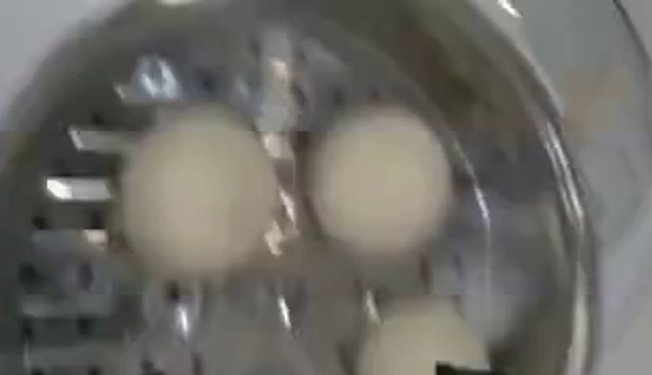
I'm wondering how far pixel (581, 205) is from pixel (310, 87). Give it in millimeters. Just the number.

149

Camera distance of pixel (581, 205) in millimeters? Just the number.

339

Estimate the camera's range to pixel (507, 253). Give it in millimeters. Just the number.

380

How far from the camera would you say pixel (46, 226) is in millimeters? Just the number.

285

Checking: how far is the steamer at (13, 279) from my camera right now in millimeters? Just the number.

274

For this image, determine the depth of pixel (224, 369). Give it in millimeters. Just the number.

319

